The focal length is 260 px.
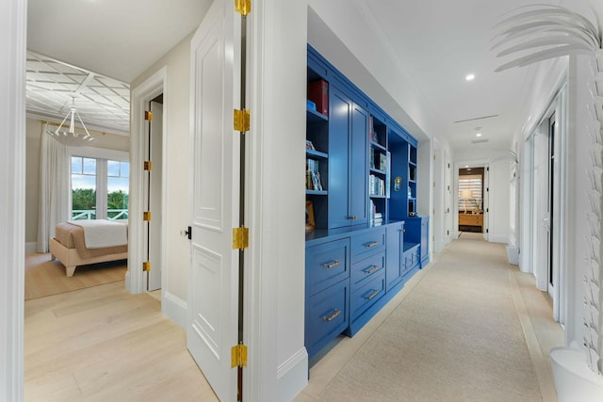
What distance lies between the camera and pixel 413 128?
408cm

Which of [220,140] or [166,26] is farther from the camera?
[166,26]

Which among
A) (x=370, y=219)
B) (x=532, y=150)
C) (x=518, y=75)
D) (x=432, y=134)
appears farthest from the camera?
(x=432, y=134)

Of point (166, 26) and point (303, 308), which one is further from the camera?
point (166, 26)

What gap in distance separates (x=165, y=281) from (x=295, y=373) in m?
1.68

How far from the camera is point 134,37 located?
91.5 inches

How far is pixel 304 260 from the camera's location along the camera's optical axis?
63.6 inches

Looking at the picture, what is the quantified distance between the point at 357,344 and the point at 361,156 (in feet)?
5.46

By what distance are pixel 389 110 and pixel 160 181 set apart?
9.59ft

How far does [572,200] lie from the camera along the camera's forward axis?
5.65 ft

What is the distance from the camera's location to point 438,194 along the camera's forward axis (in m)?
5.68

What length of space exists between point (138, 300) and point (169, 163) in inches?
61.9

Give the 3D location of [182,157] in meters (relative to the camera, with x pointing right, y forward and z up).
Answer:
(-1.09, 2.39, 0.40)

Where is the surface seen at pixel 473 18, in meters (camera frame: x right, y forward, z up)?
(1.54, 2.33, 1.64)

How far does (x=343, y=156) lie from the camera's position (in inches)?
90.9

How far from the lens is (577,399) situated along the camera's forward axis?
1.03 m

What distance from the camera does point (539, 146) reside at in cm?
362

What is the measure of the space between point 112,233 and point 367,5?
14.5 feet

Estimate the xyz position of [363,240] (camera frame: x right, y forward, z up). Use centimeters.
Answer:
(55, 234, -35)

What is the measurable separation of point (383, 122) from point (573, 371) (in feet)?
9.09

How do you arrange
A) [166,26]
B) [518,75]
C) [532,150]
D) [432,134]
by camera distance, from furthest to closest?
[432,134], [532,150], [518,75], [166,26]

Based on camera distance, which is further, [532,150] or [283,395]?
[532,150]

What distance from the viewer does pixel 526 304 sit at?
115 inches
